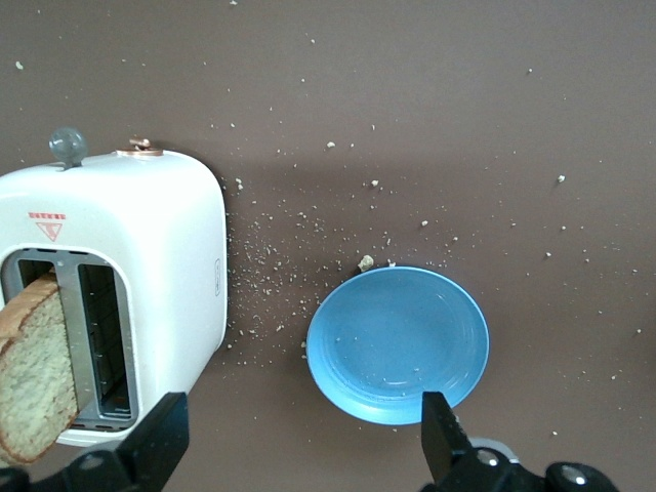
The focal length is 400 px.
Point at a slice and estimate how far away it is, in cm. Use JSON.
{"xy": [37, 386], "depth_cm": 26.1}
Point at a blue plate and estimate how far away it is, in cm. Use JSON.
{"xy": [400, 333], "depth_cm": 44.4}
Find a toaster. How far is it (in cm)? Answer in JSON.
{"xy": [126, 222], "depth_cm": 25.5}
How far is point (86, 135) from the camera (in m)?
0.393
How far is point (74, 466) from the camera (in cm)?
10.2
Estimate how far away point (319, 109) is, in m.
0.378
